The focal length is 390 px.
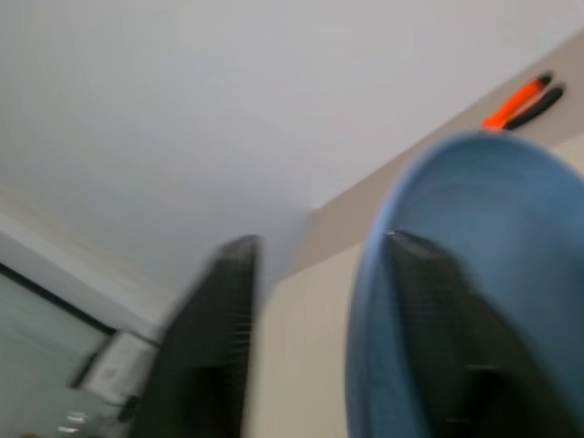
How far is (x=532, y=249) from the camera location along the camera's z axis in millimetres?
157

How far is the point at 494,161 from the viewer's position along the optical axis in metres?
0.15

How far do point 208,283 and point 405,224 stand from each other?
66mm

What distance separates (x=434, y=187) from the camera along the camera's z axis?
5.09 inches

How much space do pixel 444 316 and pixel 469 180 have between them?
0.09 meters

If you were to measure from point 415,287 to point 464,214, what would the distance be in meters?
0.07

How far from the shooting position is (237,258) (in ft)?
0.27

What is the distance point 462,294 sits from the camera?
71 millimetres

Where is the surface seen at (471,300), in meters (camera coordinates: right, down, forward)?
(0.032, 0.015, 0.070)

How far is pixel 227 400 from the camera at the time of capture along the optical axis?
0.210 feet

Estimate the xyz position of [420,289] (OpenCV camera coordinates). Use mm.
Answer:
(25, 14, 78)

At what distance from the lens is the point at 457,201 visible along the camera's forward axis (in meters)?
0.14

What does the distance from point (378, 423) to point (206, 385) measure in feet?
0.14

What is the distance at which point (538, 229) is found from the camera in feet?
0.52

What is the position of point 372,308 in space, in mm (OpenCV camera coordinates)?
(18, 21, 90)

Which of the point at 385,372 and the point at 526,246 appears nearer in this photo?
the point at 385,372

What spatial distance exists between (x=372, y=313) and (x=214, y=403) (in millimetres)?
42

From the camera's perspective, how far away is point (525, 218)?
0.516ft

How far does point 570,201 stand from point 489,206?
0.04m
